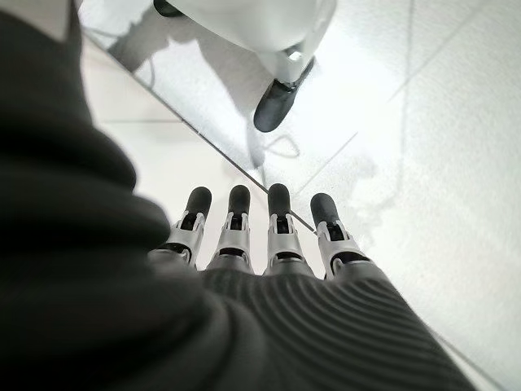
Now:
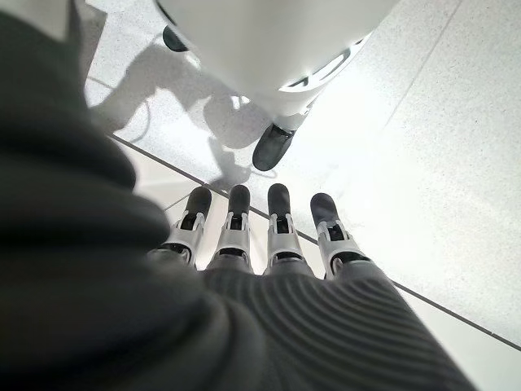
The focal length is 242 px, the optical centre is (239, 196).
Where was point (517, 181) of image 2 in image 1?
[505, 192]
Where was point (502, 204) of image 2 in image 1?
[482, 213]
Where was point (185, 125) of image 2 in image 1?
[185, 61]
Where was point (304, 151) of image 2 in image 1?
[299, 114]
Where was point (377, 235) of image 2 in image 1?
[349, 216]
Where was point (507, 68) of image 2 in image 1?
out of view
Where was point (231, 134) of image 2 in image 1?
[229, 80]
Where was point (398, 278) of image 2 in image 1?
hidden
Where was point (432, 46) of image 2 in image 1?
[456, 27]
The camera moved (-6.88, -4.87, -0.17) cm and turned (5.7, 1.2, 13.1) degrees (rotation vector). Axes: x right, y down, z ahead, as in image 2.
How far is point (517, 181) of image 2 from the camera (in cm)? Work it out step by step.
Match in image 1: (505, 192)
Lens distortion: too large to triangulate
Depth: about 49.2 cm
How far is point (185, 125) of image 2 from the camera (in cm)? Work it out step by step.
Match in image 1: (185, 61)
Lens distortion: small
Corrected for the turn = (185, 61) rotated by (-5.7, -1.2, -13.1) degrees = (157, 105)
Parallax in x = 157 - 185 = -28 px
Pixels from centre = 157 - 239 = -82 px
Depth = (focal length * move right - pixels from centre * move ahead) / parallax = (242 * (-6.88) - (-82) * (-0.17)) / (-28) = (-1664.96 - 13.94) / (-28) = -1678.9 / (-28) = 60.0 cm
